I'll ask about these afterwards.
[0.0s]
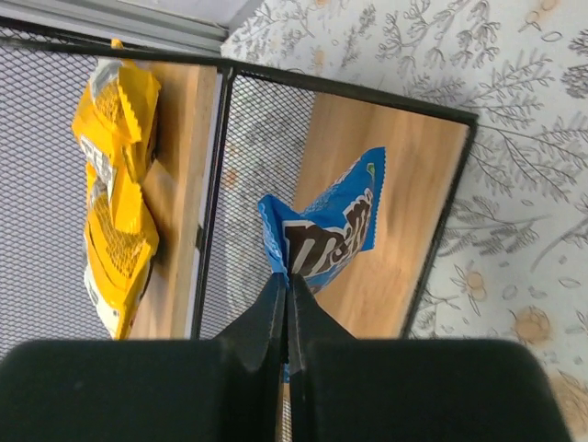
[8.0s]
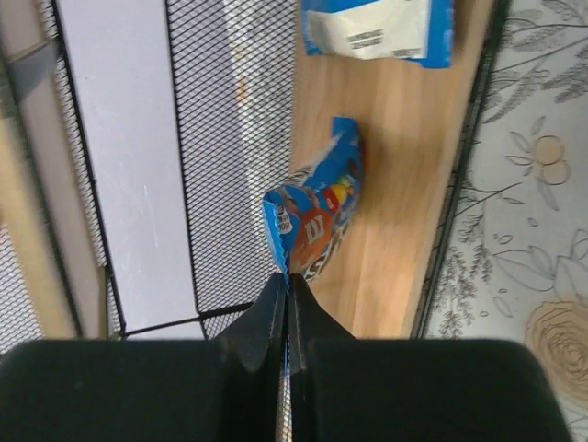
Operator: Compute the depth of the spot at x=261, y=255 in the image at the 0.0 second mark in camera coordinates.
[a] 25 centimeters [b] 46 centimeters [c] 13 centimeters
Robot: b
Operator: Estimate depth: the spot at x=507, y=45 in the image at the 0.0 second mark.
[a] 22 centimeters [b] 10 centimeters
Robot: a
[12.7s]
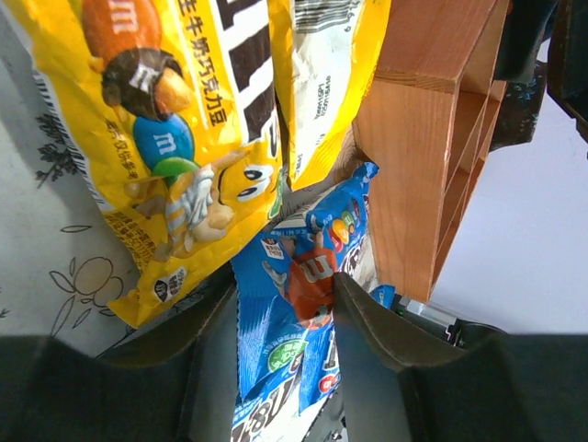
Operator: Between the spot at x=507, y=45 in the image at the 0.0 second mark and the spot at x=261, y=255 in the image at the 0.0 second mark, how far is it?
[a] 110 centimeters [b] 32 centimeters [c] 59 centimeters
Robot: b
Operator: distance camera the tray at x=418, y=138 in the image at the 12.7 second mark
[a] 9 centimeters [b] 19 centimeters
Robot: b
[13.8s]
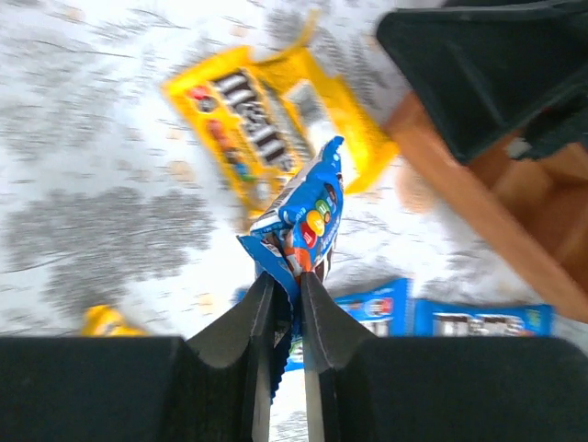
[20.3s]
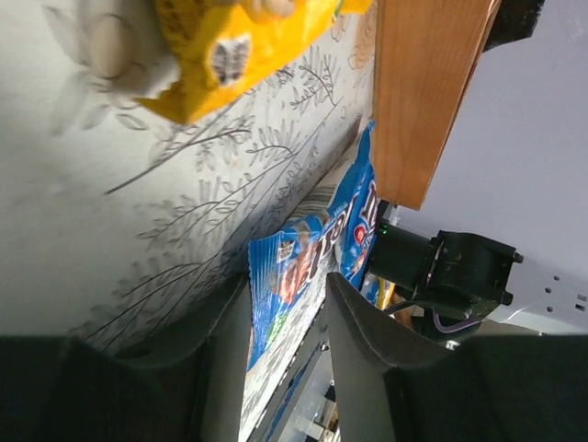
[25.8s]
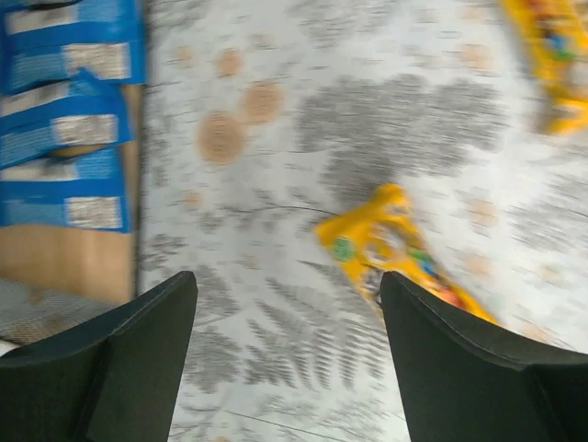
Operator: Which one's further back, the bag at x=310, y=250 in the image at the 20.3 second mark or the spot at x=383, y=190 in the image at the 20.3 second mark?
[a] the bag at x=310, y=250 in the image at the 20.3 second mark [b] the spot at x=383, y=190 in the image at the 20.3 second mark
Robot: b
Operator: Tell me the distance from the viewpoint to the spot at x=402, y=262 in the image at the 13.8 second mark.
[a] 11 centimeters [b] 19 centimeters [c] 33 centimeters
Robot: c
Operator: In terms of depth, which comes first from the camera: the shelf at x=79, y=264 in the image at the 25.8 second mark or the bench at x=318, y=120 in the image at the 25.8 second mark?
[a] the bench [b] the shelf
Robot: a
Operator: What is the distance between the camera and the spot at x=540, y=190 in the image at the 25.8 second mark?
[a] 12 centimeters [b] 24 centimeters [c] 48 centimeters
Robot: b
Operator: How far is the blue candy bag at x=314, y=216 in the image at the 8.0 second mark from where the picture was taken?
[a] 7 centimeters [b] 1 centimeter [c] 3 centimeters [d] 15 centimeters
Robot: d
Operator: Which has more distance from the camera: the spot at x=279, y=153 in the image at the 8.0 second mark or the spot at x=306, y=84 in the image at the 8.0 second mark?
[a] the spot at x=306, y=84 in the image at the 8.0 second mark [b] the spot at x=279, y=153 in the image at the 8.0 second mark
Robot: b
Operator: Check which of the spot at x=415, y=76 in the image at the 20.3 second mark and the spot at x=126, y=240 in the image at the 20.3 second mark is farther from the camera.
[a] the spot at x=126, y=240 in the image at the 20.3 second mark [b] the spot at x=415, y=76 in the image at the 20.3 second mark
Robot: b
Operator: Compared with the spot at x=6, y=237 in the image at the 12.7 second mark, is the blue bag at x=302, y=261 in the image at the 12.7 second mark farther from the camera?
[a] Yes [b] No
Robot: a
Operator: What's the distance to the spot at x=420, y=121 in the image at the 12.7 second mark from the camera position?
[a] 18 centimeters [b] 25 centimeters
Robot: a
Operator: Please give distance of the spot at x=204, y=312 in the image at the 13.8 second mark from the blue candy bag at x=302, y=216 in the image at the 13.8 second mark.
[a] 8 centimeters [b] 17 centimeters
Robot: b
